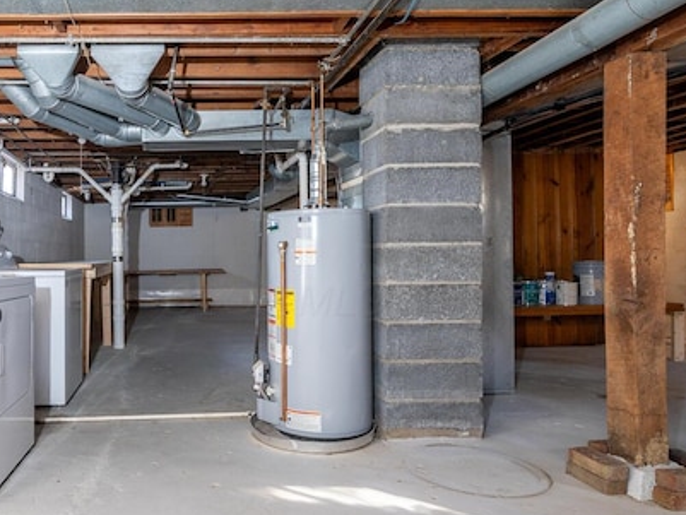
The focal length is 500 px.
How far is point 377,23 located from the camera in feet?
7.40

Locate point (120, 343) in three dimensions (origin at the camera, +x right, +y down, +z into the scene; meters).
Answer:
(-2.36, 0.90, 4.98)

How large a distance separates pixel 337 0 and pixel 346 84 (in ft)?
3.46

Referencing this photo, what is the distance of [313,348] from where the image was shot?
7.90ft

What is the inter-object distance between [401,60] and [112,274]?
3973 millimetres

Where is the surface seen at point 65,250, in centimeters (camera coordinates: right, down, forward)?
(-402, -10, 681)

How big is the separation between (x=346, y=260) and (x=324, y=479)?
1.01 m

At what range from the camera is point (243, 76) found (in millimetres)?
2972

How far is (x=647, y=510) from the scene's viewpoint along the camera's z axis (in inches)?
75.4

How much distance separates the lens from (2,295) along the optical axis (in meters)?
1.85

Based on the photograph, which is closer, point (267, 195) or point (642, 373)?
point (642, 373)

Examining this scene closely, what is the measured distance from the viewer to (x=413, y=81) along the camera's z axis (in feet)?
8.84

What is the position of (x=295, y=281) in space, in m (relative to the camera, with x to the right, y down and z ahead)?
(-0.24, 0.12, 2.44)

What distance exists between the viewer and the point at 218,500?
1792 millimetres

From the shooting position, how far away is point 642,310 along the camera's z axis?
84.1 inches

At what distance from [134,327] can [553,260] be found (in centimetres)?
519

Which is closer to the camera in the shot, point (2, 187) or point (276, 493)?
point (276, 493)

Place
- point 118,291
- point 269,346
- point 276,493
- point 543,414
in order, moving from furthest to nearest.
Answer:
point 118,291 → point 543,414 → point 269,346 → point 276,493

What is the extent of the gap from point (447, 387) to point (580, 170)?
4076 millimetres

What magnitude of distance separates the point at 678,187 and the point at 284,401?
5822mm

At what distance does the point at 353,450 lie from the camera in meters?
2.38

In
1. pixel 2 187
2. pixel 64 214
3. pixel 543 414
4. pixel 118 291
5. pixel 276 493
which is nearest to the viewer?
pixel 276 493

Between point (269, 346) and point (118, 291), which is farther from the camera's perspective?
point (118, 291)
